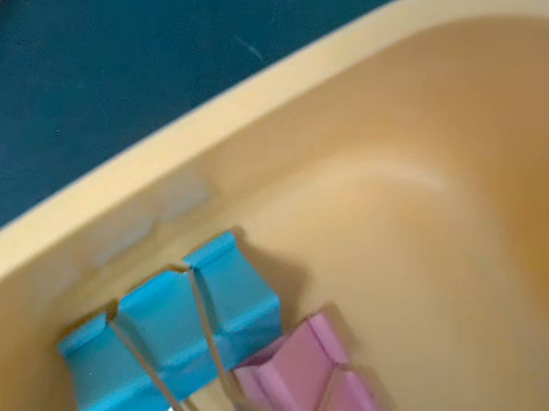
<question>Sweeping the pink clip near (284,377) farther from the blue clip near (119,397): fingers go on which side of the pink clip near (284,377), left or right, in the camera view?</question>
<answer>Left</answer>
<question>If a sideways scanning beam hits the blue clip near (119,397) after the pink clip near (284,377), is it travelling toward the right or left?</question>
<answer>Left</answer>
